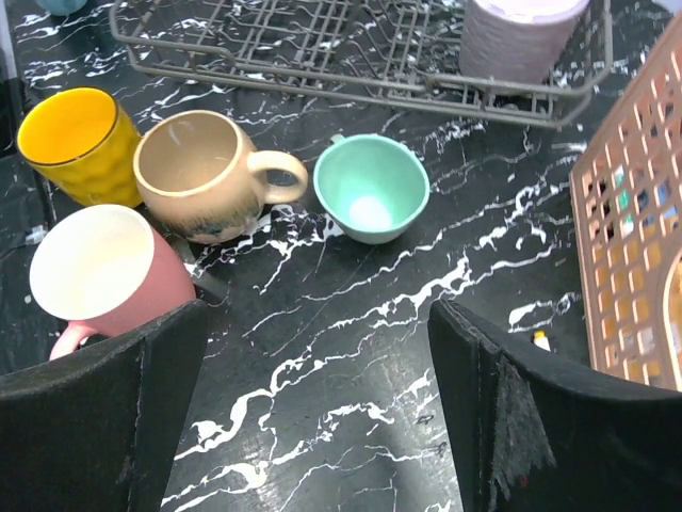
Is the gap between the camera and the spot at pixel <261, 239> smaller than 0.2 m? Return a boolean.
false

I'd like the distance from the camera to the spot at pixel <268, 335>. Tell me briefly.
Around 0.345 m.

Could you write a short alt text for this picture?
Several colorful cups sit on a dark, white-veined surface near a wire rack and a plastic basket, with dark gripper fingers in the foreground.

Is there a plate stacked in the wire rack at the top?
No, there is no plate visible in the wire rack.

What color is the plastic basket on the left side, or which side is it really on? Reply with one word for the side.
Right

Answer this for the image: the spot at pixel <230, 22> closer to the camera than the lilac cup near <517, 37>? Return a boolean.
false

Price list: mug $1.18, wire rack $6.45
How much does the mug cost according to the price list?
$1.18

